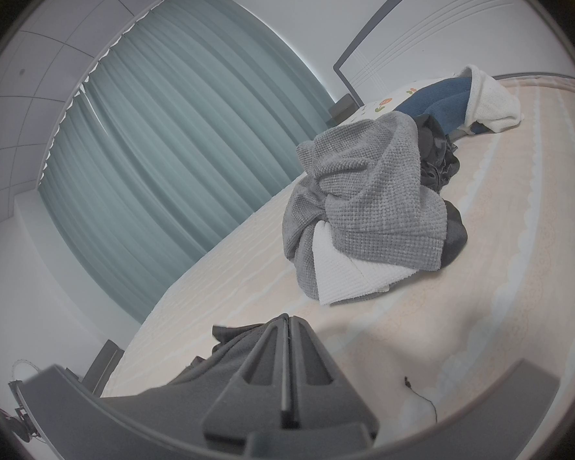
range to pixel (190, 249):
1.38 metres
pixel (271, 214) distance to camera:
0.67 metres
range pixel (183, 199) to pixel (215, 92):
0.90 metres
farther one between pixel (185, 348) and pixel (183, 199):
Pixel (183, 199)
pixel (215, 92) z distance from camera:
1.02 metres
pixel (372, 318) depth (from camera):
0.12 metres
